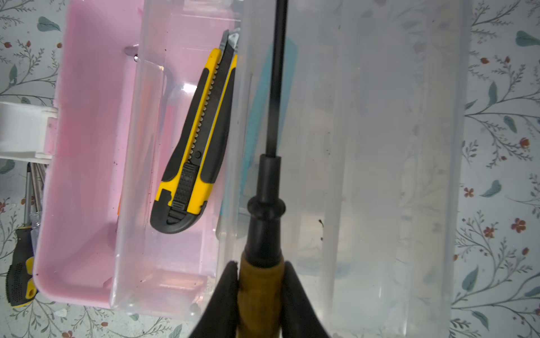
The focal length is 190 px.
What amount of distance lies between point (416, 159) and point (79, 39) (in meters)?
0.386

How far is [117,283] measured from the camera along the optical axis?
138mm

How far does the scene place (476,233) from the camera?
228 mm

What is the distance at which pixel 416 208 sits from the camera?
230 millimetres

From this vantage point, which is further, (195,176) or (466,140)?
(466,140)

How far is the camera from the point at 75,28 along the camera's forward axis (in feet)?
0.586

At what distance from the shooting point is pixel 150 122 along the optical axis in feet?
0.509

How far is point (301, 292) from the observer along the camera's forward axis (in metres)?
0.071

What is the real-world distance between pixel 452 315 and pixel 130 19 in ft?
1.579

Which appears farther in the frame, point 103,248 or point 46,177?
point 103,248

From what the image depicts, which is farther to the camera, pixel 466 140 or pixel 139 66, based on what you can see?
pixel 466 140

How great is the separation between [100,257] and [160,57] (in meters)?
0.218

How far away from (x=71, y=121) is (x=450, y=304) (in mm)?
454

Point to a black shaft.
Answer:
[265, 205]

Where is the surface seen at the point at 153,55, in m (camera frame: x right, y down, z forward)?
(-0.085, -0.082, 0.152)

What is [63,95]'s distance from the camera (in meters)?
0.172

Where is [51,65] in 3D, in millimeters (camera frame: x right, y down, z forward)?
(-273, -122, 246)

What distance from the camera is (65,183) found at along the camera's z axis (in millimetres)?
181

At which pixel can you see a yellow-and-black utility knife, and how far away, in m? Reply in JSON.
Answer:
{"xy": [190, 140], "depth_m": 0.146}
